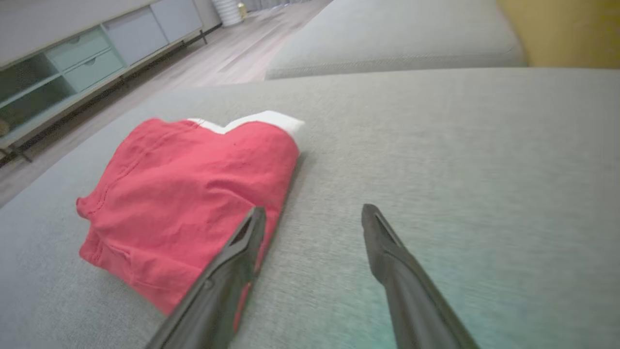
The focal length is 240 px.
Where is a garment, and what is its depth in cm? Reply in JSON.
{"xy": [192, 171], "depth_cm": 16.7}
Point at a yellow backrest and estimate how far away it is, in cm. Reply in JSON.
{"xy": [567, 29], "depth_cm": 33.9}
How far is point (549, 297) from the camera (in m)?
0.114
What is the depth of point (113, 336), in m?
0.163
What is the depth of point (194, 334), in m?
0.056
